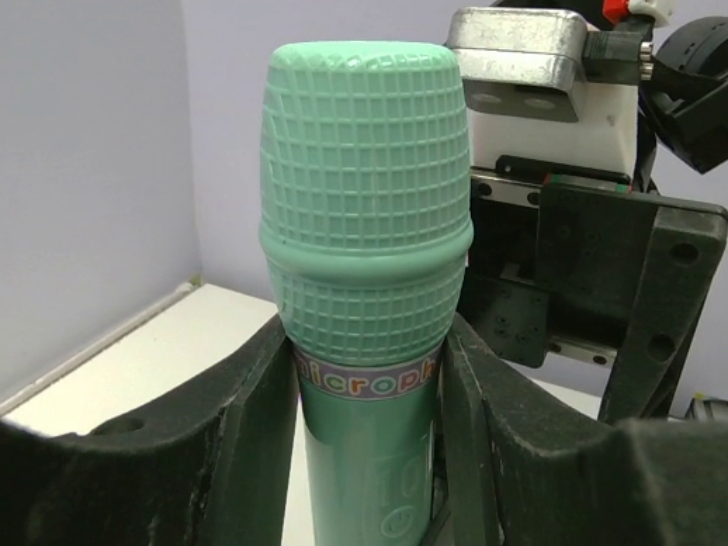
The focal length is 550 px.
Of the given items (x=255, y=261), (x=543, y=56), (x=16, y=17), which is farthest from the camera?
(x=255, y=261)

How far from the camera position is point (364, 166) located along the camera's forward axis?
0.316ft

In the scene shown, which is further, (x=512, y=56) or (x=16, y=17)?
(x=16, y=17)

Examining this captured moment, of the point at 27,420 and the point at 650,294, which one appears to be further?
the point at 27,420

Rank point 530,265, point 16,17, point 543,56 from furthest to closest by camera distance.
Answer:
point 16,17
point 530,265
point 543,56

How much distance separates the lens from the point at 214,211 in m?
0.85

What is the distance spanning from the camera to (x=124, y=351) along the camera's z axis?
27.98 inches

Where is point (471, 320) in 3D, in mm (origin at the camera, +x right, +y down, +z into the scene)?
(48, 21, 241)

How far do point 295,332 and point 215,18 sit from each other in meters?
0.71

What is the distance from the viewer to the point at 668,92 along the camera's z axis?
0.23 meters

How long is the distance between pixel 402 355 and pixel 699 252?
0.11 meters

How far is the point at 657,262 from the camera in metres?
0.17

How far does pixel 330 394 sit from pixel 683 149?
0.20m

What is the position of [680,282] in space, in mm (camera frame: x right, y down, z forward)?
(100, 3, 168)

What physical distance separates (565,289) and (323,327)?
130 millimetres

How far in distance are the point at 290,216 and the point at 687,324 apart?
138mm

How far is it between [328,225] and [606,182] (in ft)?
0.42

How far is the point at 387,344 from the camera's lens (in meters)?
0.12

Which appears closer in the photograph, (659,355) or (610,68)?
(610,68)

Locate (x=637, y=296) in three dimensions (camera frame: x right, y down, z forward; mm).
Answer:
(91, 8, 177)

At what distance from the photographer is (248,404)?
9.1 centimetres

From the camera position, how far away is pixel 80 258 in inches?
26.56

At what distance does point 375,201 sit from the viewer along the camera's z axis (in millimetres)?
99
